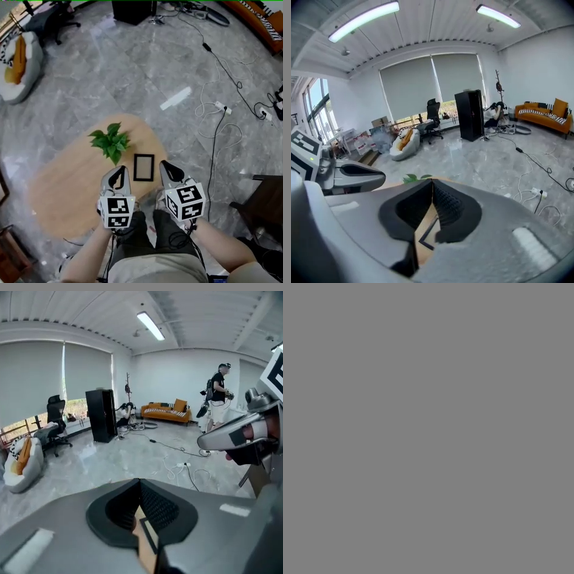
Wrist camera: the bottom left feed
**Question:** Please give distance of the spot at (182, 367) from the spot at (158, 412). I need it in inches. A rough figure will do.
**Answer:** 70 inches.

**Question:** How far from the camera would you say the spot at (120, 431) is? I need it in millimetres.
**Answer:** 2326 millimetres.

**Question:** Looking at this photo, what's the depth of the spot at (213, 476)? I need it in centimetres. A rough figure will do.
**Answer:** 94 centimetres.

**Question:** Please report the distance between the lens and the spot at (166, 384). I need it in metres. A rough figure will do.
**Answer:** 3.05 metres.

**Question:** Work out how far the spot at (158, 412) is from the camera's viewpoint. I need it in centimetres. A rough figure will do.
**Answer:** 302 centimetres.

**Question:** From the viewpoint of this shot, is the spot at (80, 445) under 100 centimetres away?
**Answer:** No.

